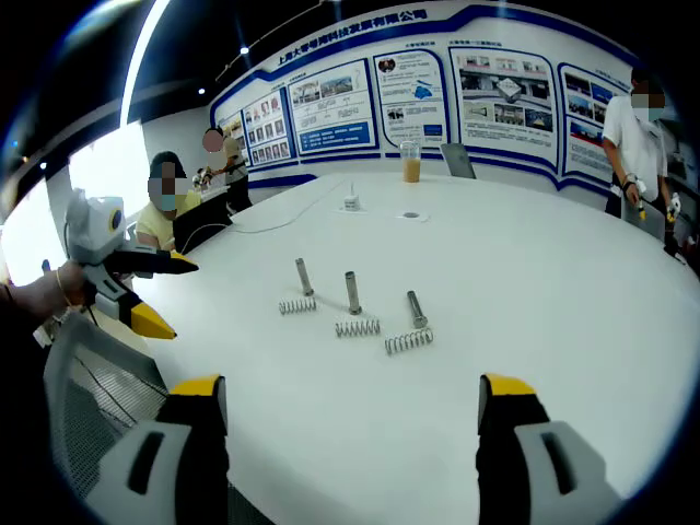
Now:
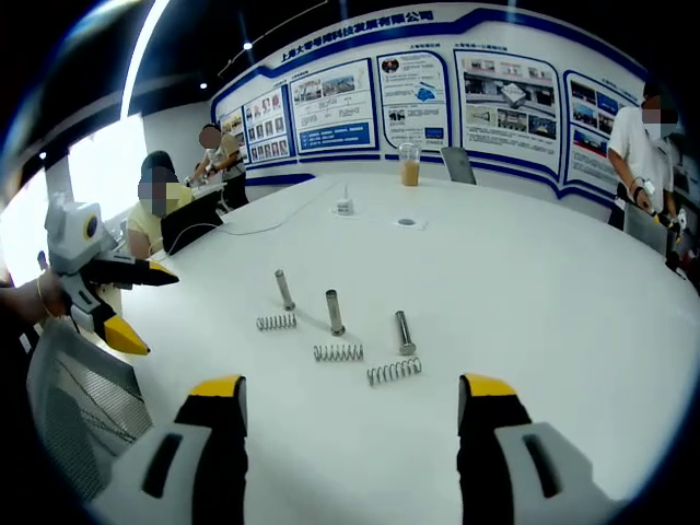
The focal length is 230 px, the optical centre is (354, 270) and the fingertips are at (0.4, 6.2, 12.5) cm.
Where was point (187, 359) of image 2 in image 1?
[210, 344]
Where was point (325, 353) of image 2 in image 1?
[346, 329]
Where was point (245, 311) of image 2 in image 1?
[264, 299]
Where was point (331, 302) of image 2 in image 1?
[350, 283]
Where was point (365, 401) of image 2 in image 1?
[382, 371]
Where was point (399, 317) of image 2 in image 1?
[410, 296]
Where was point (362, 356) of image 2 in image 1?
[379, 329]
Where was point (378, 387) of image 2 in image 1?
[395, 356]
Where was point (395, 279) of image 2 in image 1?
[404, 265]
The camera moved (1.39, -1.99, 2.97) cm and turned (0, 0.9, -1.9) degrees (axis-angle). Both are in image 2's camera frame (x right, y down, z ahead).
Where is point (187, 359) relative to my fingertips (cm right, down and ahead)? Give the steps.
Match in image 1: (210, 344)
Lens distortion: too large to triangulate
Depth ≈ 22.6 cm
Right of the camera ≈ -21.7 cm
Down from the camera ≈ 11.6 cm
Offset = (right, down, depth) - fingertips = (-21.7, 11.6, 22.6) - (0.4, 6.2, 12.5) = (-22.1, 5.4, 10.1) cm
If I closed now, would that point be between the fingertips? no
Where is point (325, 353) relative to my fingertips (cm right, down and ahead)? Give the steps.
Match in image 1: (346, 329)
Lens distortion: too large to triangulate
Depth ≈ 23.4 cm
Right of the camera ≈ -3.1 cm
Down from the camera ≈ 8.9 cm
Offset = (right, down, depth) - fingertips = (-3.1, 8.9, 23.4) - (0.4, 6.2, 12.5) = (-3.5, 2.7, 10.9) cm
If I closed now, would that point be between the fingertips? no
